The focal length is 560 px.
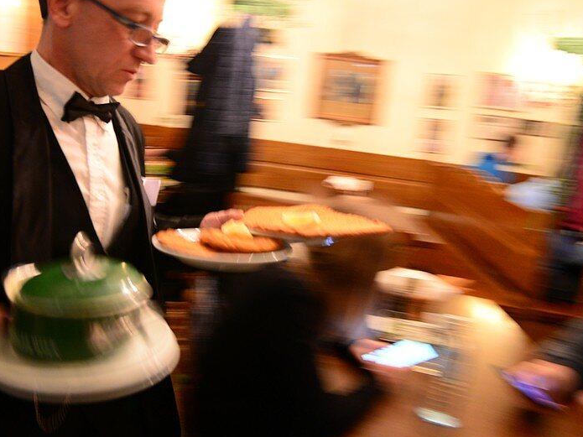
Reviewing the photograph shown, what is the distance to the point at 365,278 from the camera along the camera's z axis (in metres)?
1.67

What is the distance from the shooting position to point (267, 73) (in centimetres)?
705

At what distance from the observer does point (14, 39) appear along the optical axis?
4.80 metres

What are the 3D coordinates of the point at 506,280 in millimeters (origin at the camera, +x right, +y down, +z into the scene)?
(1507, 432, 4189)

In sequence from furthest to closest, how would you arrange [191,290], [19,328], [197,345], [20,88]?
[191,290] → [197,345] → [20,88] → [19,328]

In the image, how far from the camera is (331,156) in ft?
23.4

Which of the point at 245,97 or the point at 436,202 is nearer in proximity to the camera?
the point at 245,97

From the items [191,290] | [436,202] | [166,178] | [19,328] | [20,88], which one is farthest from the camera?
[436,202]

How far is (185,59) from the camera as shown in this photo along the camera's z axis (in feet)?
21.1

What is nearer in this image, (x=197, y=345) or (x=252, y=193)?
(x=197, y=345)

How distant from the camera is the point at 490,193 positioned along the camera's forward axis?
4.54 metres

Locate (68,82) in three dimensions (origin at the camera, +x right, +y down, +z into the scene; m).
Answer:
(-0.52, -0.32, 1.24)

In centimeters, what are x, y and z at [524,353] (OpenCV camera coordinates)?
(85, 49, 220)

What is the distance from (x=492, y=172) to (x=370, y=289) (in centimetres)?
549

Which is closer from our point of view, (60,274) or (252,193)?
(60,274)

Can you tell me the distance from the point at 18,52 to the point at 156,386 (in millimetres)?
4563

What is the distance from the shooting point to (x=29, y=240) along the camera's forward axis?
42.7 inches

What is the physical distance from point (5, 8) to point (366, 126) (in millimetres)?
4366

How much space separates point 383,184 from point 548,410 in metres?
5.37

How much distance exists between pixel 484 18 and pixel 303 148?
8.67 ft

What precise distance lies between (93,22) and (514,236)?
138 inches

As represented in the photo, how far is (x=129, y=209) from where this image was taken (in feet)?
4.40

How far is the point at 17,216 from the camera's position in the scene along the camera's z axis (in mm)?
1071
